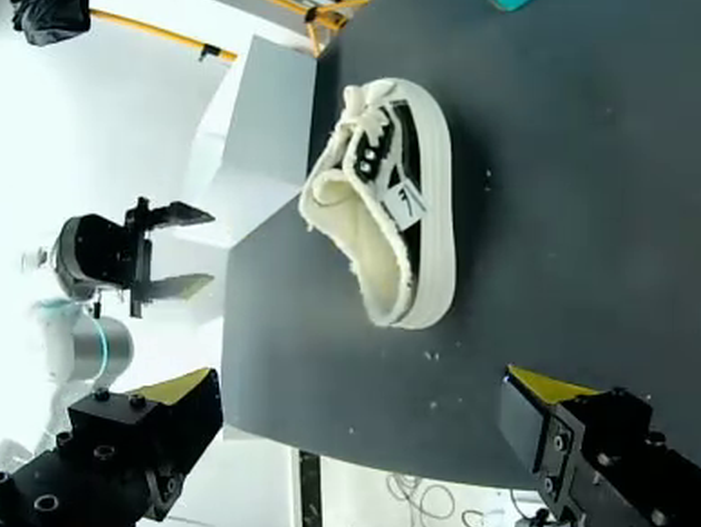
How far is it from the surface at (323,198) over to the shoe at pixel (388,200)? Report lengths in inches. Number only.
2.6

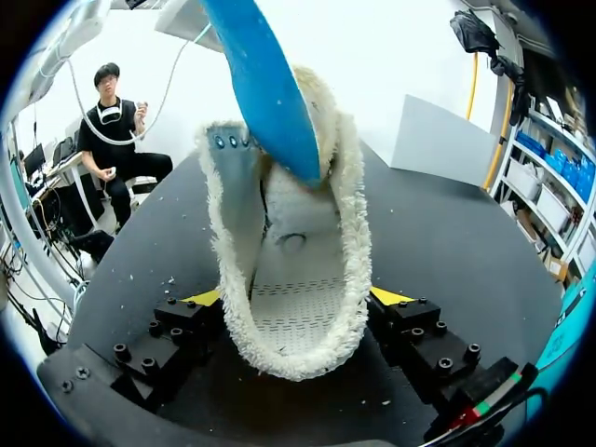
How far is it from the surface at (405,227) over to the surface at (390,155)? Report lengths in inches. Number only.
7.4

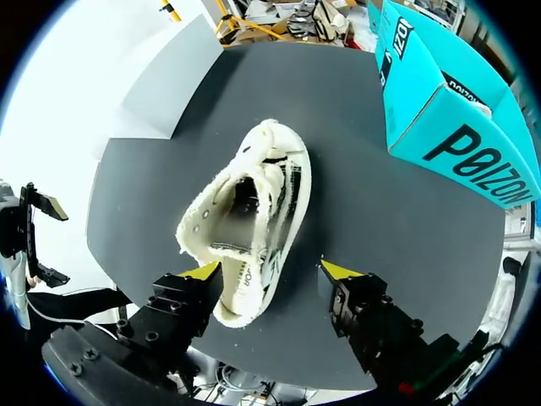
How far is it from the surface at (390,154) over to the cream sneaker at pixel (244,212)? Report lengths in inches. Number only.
8.6

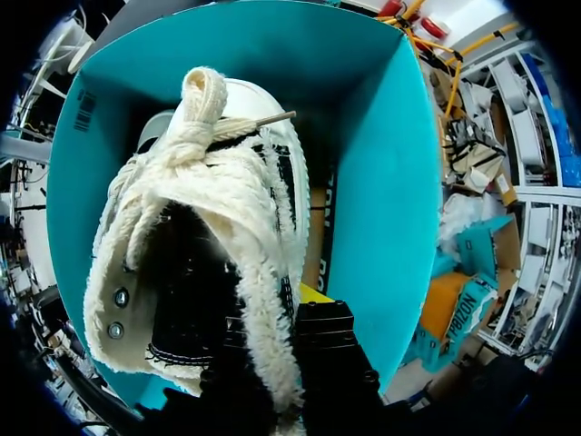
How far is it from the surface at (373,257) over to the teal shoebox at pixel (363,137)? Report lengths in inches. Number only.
4.0

